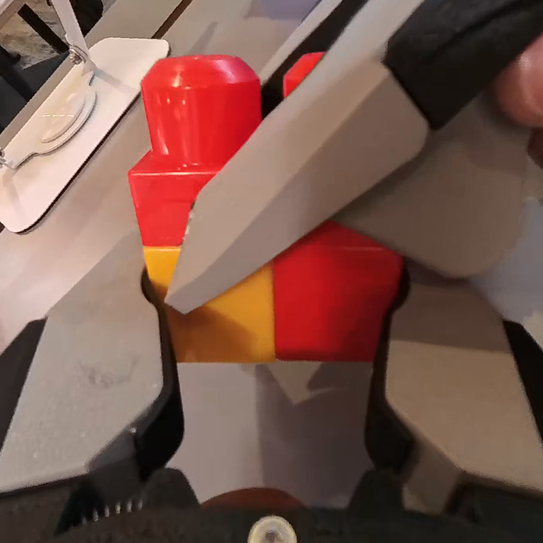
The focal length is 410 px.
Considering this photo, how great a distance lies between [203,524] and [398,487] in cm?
2.7

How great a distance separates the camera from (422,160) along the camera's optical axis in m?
0.076

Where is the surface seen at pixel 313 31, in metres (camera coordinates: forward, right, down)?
(0.102, 0.011, -0.062)

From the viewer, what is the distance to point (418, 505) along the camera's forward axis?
0.072 meters

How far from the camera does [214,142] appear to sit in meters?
0.087

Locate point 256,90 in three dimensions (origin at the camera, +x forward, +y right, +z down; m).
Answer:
(0.089, -0.003, -0.040)

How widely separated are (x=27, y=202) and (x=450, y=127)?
39.1 centimetres

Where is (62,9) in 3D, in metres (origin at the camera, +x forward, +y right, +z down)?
(0.359, -0.186, -0.235)

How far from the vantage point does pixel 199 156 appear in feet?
0.290

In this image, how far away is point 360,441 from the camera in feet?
0.519

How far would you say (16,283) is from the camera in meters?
0.326

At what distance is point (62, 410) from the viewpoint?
0.071m

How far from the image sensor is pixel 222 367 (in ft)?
0.663

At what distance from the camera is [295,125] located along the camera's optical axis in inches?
2.62
